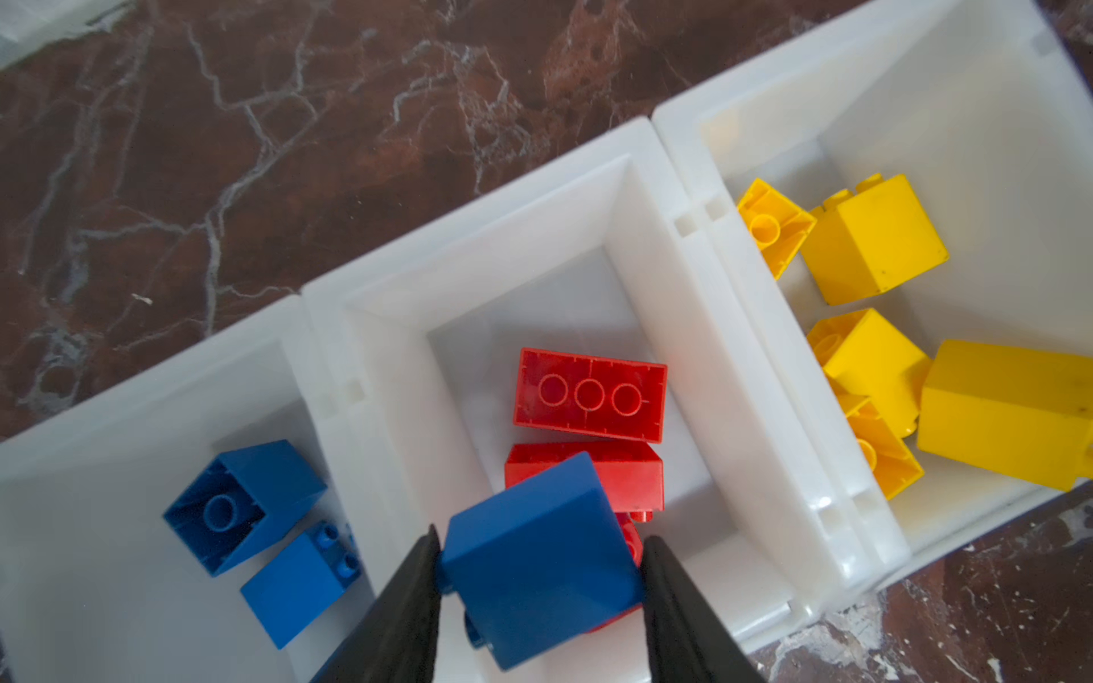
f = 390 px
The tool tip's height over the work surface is 9.6 cm.
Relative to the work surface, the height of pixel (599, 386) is 2.5 cm.
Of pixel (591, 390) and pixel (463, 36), pixel (463, 36) is lower.
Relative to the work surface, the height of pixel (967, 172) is 5.1 cm.
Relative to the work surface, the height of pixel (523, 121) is 0.0 cm.
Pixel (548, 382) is 2.3 cm above the work surface.
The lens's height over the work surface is 19.4 cm.
